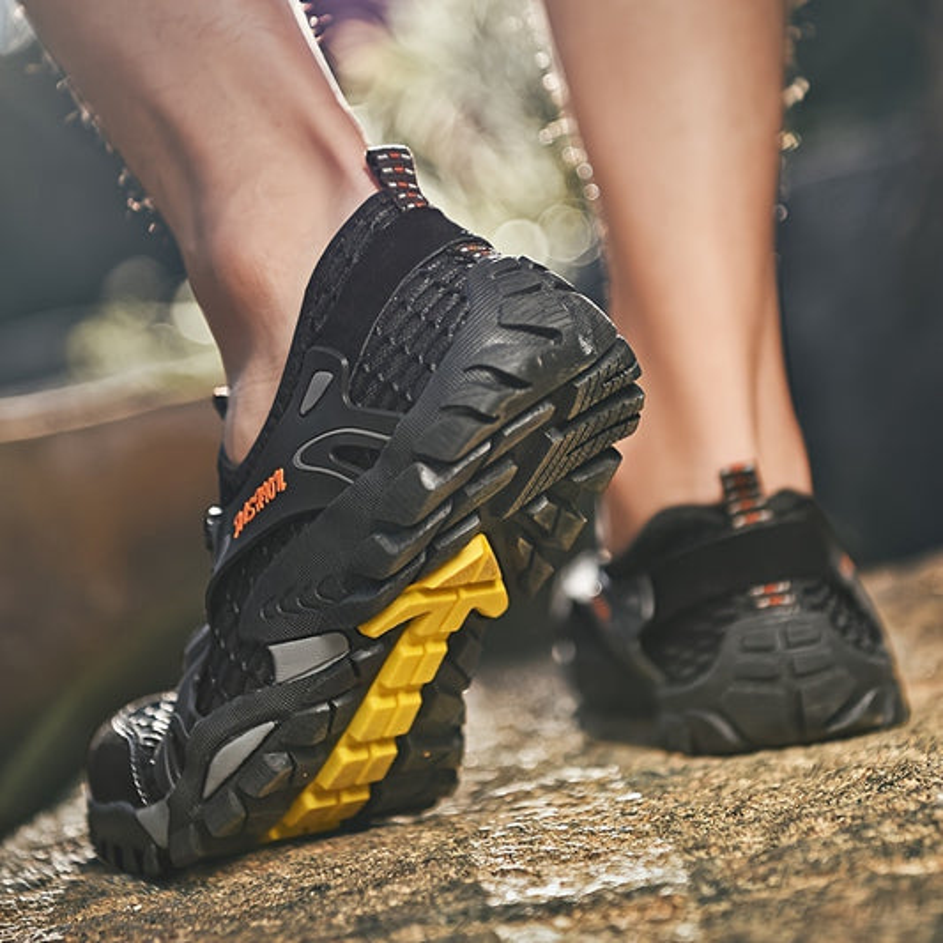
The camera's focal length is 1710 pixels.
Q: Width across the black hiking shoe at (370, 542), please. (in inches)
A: 4.1
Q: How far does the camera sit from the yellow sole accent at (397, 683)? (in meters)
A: 0.563
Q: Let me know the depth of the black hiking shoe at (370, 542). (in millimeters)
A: 535
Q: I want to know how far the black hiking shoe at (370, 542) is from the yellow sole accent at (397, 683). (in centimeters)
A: 5.6
